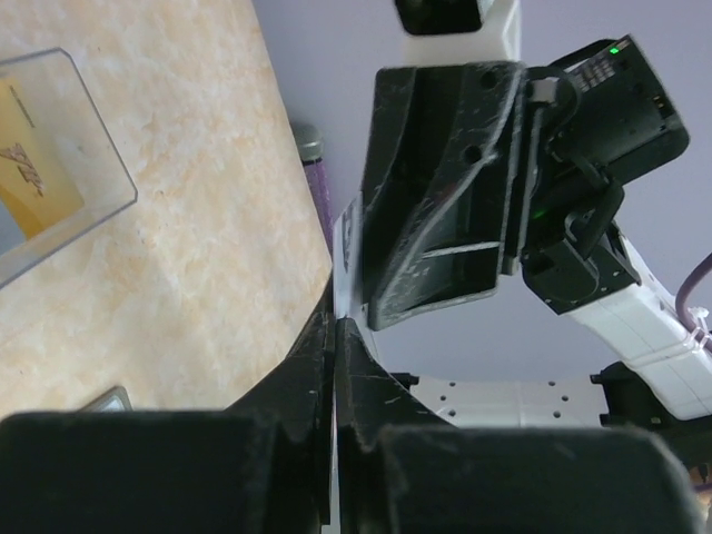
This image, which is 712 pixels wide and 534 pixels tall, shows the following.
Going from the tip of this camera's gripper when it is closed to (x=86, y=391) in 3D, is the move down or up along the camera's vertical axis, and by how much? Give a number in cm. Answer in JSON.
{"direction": "down", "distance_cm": 6.6}

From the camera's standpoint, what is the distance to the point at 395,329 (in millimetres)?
896

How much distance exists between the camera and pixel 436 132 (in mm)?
219

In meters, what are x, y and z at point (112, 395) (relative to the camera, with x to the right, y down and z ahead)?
(-0.175, 0.092, 0.336)

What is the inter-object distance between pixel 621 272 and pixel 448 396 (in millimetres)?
249

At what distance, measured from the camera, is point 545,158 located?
11.07 inches

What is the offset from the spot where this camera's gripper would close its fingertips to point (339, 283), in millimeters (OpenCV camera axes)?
(2, -14, 16)

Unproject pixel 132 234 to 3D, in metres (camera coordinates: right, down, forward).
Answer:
(-0.180, -0.026, 0.378)

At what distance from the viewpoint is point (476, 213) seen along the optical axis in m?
0.22

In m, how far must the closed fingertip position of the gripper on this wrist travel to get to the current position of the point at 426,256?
0.06

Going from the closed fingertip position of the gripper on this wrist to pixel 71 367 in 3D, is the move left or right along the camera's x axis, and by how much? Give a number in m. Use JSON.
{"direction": "left", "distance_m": 0.183}

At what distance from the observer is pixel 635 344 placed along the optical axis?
36.4 centimetres

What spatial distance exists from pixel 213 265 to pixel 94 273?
14.4 centimetres

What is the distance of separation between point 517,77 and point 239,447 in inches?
8.10

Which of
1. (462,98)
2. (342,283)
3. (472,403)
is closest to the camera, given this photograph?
(342,283)

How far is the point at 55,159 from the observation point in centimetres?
29.6

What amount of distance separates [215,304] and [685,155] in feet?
2.06

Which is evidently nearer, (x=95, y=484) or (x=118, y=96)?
(x=95, y=484)

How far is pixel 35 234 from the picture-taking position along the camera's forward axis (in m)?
0.28

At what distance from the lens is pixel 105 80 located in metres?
0.37

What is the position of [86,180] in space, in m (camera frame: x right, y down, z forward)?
(-0.197, -0.063, 0.340)

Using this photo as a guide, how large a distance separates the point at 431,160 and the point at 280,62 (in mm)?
568

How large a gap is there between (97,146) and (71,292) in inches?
4.48

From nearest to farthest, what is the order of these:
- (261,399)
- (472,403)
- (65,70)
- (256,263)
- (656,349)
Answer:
1. (261,399)
2. (65,70)
3. (656,349)
4. (472,403)
5. (256,263)

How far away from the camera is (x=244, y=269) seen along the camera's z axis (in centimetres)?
52.6

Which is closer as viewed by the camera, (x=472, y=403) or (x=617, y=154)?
(x=617, y=154)

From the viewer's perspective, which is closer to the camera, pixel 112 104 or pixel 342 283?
pixel 342 283
